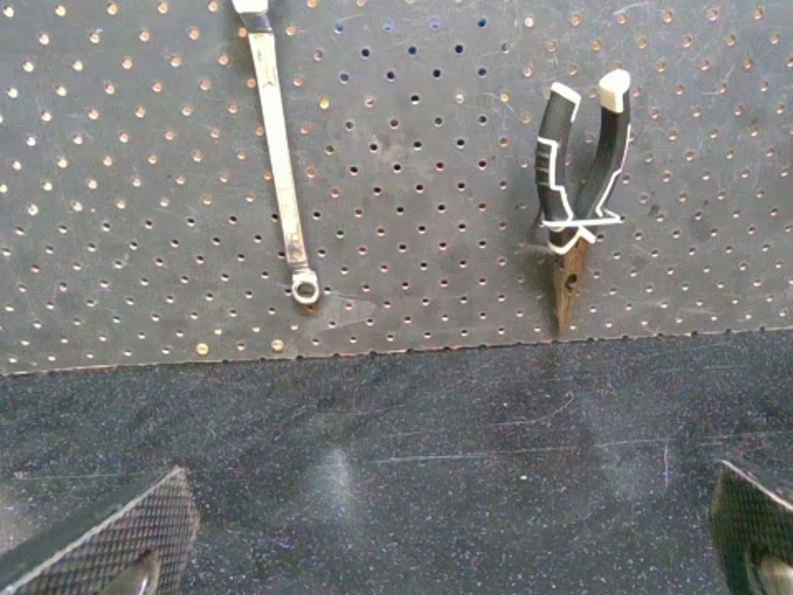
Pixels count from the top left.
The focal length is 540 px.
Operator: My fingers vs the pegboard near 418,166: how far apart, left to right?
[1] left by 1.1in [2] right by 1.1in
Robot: [1] left by 1.1in
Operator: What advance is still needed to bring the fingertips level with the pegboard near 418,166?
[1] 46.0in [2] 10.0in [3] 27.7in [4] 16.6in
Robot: [2] 10.0in
